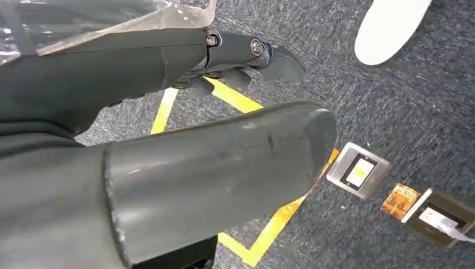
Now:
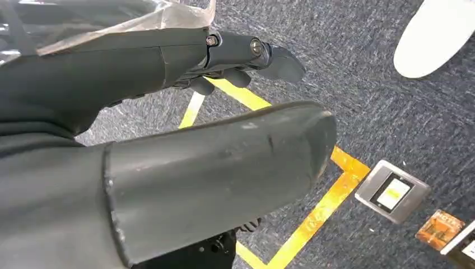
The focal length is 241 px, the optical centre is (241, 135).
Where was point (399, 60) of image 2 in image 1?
[358, 49]
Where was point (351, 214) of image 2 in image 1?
[324, 194]
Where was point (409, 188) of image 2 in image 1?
[373, 166]
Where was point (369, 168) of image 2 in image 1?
[338, 151]
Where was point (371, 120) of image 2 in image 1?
[337, 105]
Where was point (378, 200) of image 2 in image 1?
[347, 179]
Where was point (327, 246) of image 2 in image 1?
[304, 226]
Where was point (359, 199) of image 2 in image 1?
[330, 180]
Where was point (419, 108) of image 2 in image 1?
[378, 92]
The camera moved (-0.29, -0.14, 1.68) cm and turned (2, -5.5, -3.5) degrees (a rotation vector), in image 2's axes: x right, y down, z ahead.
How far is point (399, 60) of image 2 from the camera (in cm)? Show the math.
Same point in image 1: (358, 49)
Lens distortion: small
Without the rotation = (358, 49) rotated by (-2, 5.5, 3.5) degrees = (392, 62)
Shift in x = 392 - 399 = -7 px, too small to triangulate
Estimated depth ~ 47.8 cm
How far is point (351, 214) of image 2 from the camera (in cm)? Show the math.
Same point in image 1: (324, 194)
Lens distortion: small
Without the rotation = (324, 194) rotated by (-2, 5.5, 3.5) degrees = (348, 211)
Shift in x = 348 - 351 = -3 px, too small to triangulate
Estimated depth ~ 57.6 cm
